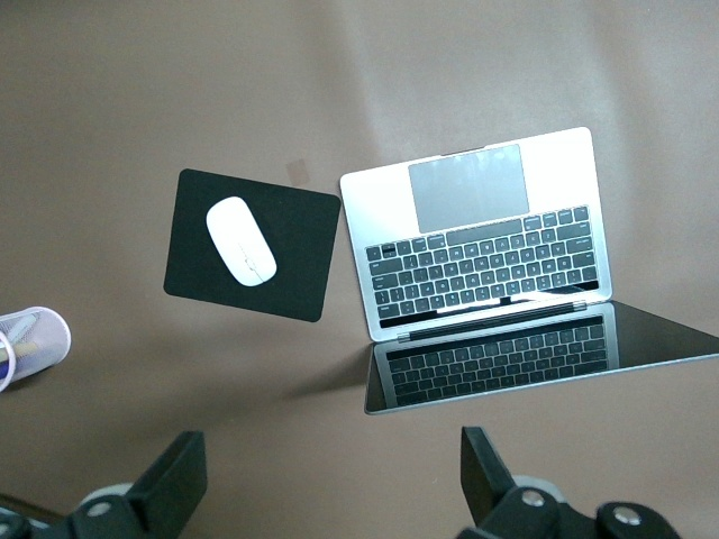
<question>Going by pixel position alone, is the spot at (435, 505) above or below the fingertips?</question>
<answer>below</answer>
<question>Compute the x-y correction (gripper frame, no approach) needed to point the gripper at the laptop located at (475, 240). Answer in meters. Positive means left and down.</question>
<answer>(-0.147, -0.071)</answer>
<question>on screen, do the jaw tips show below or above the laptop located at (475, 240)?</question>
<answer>below</answer>
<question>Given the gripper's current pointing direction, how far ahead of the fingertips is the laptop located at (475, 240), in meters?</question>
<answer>0.373</answer>
